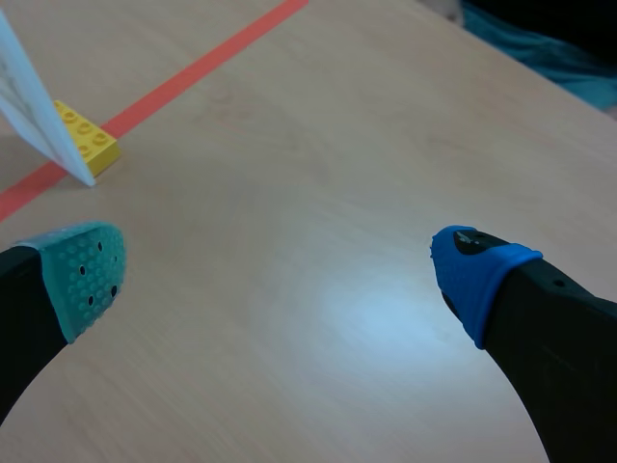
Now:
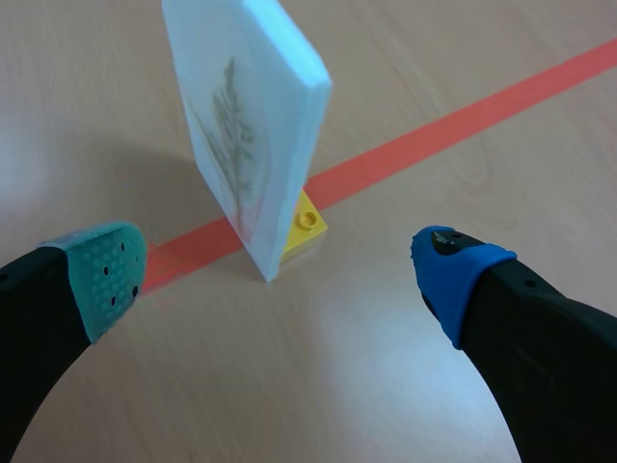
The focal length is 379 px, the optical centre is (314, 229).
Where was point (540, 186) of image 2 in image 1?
[263, 88]
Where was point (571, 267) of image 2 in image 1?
[291, 126]
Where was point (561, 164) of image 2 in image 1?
[275, 72]
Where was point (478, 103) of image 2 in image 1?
[213, 51]
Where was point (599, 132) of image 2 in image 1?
[297, 49]
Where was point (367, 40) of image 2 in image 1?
[126, 32]
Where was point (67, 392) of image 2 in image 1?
out of view
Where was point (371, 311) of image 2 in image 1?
[166, 184]
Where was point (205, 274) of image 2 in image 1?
[46, 196]
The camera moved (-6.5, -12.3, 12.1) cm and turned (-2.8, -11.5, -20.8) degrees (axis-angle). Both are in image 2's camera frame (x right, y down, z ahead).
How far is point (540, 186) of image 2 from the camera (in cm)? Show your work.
Same point in image 1: (263, 88)
Lens distortion: small
Without the rotation = (263, 88) rotated by (2.8, 11.5, 20.8) degrees = (396, 70)
Parallax in x = 396 − 540 = -144 px
Pixels from centre = 396 − 314 = 82 px
Depth = (focal length × move right − pixels from centre × move ahead) / parallax = (379 × (-6.5) − 82 × 12.1) / (-144) = (-2463.5 − 992.2) / (-144) = -3455.7 / (-144) = 24.0 cm
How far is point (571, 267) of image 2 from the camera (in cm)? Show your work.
Same point in image 1: (291, 126)
Lens distortion: small
Without the rotation = (291, 126) rotated by (2.8, 11.5, 20.8) degrees = (409, 117)
Parallax in x = 409 − 571 = -162 px
Pixels from centre = 409 − 314 = 95 px
Depth = (focal length × move right − pixels from centre × move ahead) / parallax = (379 × (-6.5) − 95 × 12.1) / (-162) = (-2463.5 − 1149.5) / (-162) = -3613 / (-162) = 22.3 cm
